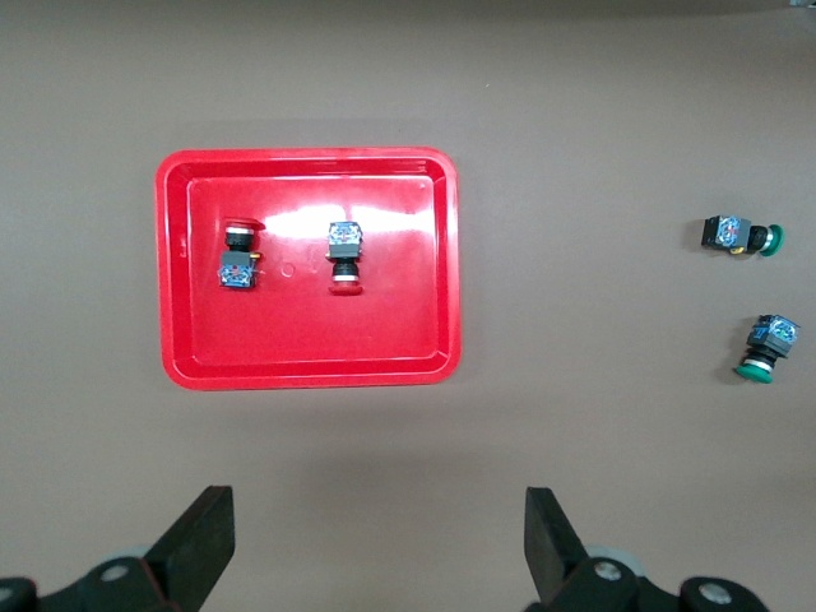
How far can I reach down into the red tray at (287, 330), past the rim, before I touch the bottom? 3 cm
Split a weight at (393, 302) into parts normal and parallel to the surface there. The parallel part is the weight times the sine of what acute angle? 0 deg
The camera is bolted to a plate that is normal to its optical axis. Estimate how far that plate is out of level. 3 deg
